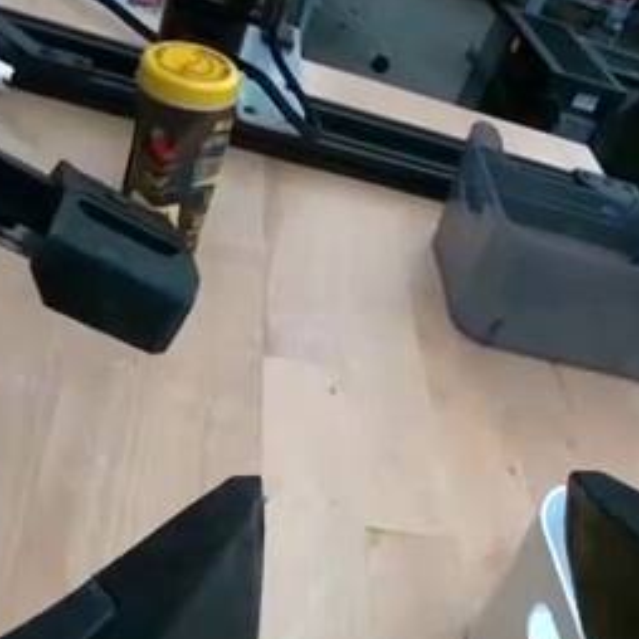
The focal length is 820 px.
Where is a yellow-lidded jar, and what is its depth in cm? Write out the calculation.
Position in the image: (187, 76)
Edges: (133, 133), (222, 151)
Apparent span = √((222 − 133)² + (151 − 133)²) = 91 px
Physical span ≈ 4.4 cm
Depth = focal length × physical span / apparent span = 820 × 4.4 / 91 = 39.6 cm
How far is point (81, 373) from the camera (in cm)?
37.4
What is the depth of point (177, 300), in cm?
16.4
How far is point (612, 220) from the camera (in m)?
0.620
